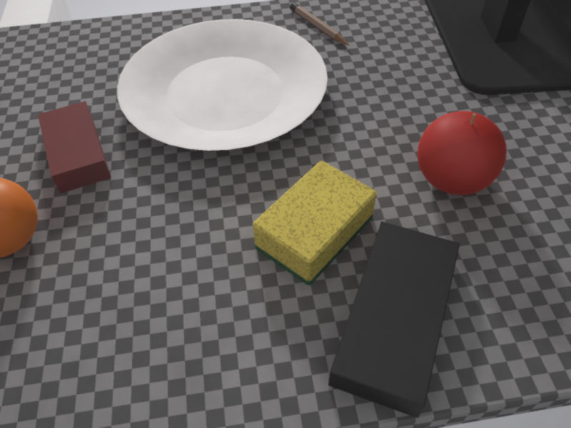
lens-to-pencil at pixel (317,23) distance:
25.5in
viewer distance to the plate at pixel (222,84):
23.0in
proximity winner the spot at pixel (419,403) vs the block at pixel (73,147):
the spot at pixel (419,403)
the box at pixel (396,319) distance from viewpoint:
14.8in
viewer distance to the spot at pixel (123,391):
14.7in
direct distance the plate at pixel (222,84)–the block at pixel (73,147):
7.0in
